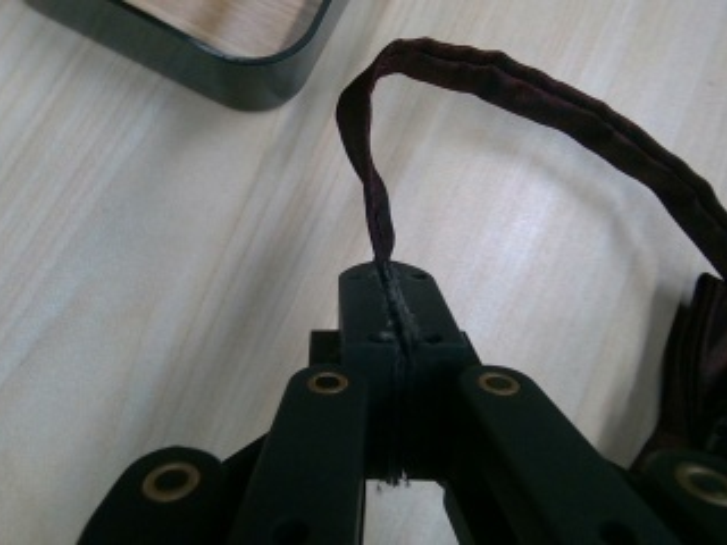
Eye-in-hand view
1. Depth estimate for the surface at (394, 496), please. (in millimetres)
146 mm
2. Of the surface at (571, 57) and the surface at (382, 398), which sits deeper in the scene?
the surface at (571, 57)
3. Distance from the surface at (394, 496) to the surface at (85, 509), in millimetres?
86 mm
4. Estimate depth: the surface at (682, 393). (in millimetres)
160 mm
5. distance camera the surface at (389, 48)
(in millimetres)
155 mm
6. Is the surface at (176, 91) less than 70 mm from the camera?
nope
